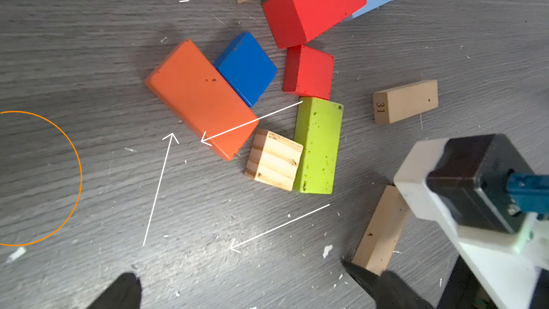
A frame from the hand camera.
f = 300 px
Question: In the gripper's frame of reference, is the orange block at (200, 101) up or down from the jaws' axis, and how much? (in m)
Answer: 0.025 m up

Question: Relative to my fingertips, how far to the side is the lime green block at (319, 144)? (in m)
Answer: 0.047 m right

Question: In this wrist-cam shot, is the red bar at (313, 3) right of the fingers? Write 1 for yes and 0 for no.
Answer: 1

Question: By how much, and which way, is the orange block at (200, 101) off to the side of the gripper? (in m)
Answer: 0.026 m left

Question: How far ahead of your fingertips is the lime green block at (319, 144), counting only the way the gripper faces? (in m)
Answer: 0.113 m

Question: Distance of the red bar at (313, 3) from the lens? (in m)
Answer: 0.177 m

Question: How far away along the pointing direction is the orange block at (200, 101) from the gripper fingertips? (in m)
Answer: 0.084 m

